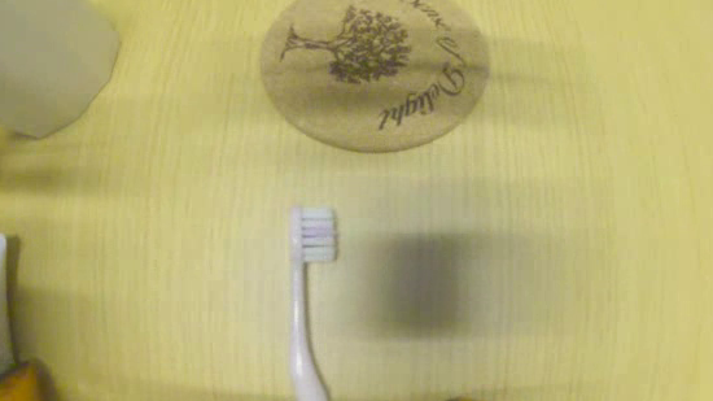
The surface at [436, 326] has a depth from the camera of 15 centimeters.
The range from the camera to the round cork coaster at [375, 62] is 18 centimeters.
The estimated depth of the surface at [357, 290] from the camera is 15 centimeters.
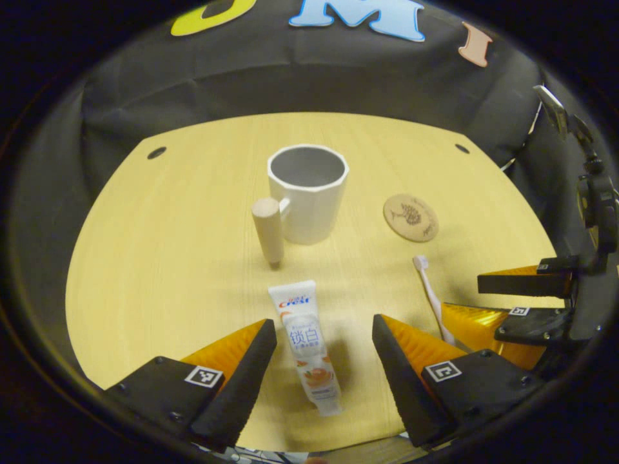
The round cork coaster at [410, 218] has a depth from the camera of 30 centimeters.
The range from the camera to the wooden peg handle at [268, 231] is 18 centimeters.
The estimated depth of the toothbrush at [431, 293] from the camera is 22 centimeters.
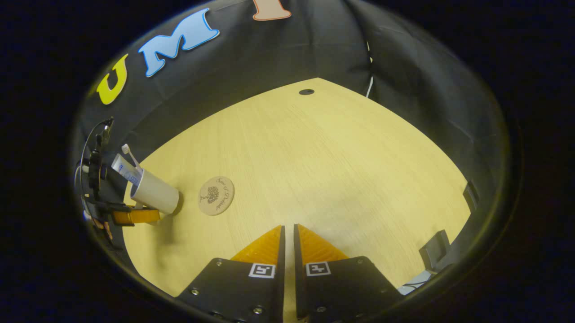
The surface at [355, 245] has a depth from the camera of 16 centimeters.
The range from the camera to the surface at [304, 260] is 8 centimeters.
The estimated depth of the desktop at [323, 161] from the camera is 25 centimeters.
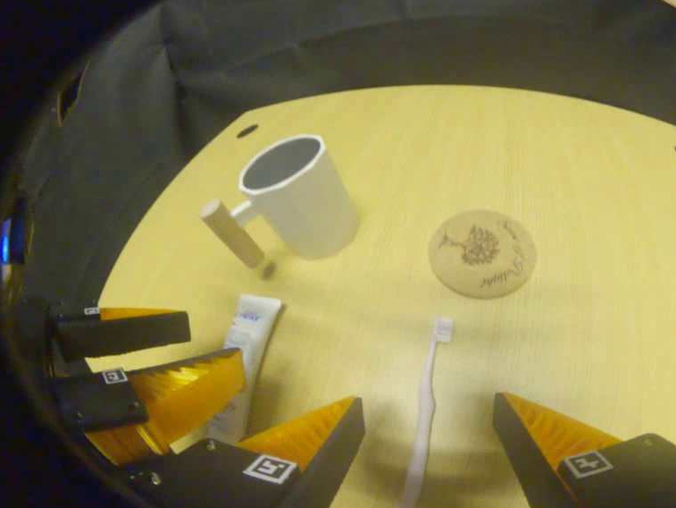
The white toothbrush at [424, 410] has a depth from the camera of 17 centimeters.
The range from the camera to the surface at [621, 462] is 3 centimeters.
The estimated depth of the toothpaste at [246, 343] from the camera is 24 centimeters.
